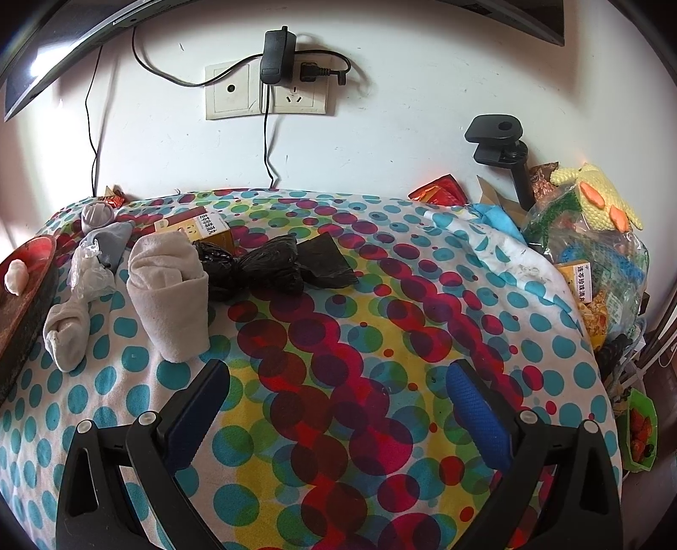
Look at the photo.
[INFO] more distant of the spot at pixel <201, 335> / the spot at pixel <151, 135>: the spot at pixel <151, 135>
[INFO] the spot at pixel <332, 227> z-depth: 30 cm
[INFO] the spot at pixel <521, 274> observed depth: 23 cm
[INFO] distance camera to the spot at pixel <491, 235>: 25 cm
[INFO] measured depth of the spot at pixel <380, 372>: 16 cm
[INFO] measured depth of the spot at pixel <314, 281>: 20 cm
